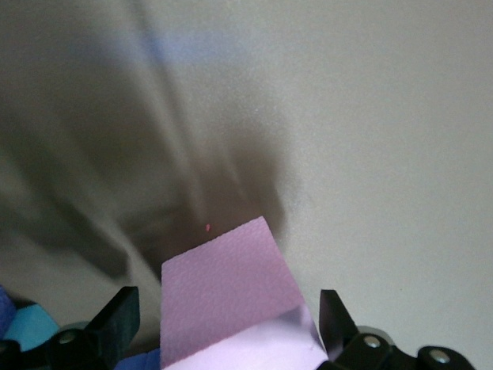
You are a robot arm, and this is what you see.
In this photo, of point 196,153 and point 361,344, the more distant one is point 196,153.
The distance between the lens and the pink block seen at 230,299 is 122 mm.
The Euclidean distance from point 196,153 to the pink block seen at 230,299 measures 64 mm.
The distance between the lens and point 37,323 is 152 mm.
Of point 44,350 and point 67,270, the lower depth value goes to point 44,350.
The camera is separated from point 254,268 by 131 mm.
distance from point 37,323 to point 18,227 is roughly 53 mm
